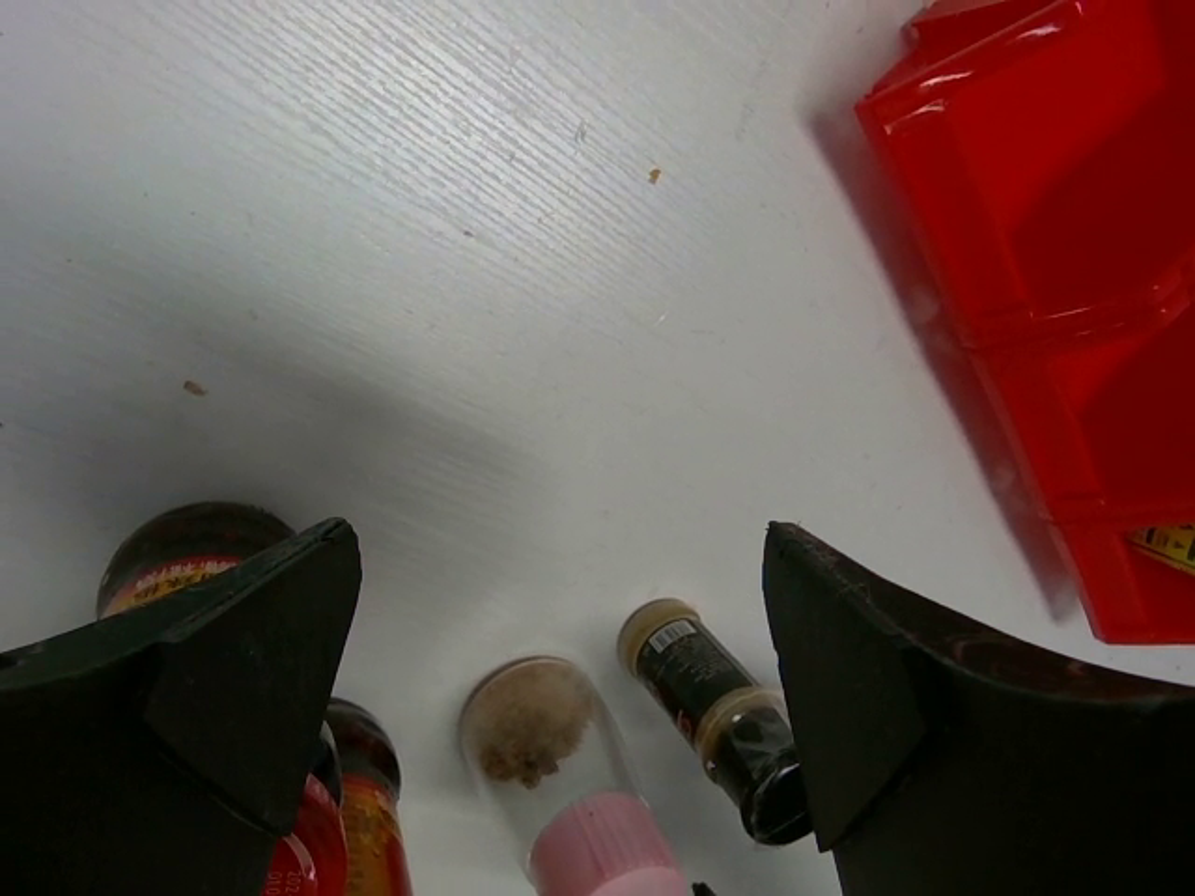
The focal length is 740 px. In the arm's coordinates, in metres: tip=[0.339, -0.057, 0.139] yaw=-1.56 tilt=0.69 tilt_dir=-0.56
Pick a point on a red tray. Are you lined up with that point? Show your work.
Red tray: at (1031, 126)
Spot straight below the gripper: (425, 398)
Gap right in the picture ~ 0.265 m
Gap up in the picture ~ 0.098 m
Picture right, in the arm's axes = (cos(yaw), sin(yaw)) = (cos(-1.56), sin(-1.56)) = (0.011, -1.000)
Picture up, in the arm's axes = (-sin(yaw), cos(yaw)) = (1.000, 0.011)
Move = gap right * picture right + gap up * picture up = 0.265 * (0.011, -1.000) + 0.098 * (1.000, 0.011) = (0.101, -0.264) m
Goal = tip + move = (0.339, -0.057) + (0.101, -0.264) = (0.440, -0.321) m
Length of the move = sqrt(0.101**2 + (-0.264)**2) = 0.283 m
Lined up (within 0.02 m)? 0.283 >= 0.02, so no
